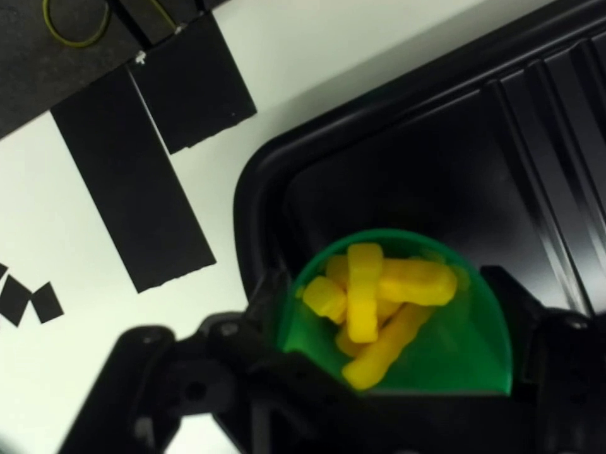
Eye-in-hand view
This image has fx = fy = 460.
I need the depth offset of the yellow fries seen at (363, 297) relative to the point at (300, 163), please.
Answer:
About -3.4 cm
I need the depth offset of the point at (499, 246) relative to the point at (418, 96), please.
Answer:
About 2.7 cm
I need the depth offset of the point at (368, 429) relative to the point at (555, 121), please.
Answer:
About -11.2 cm
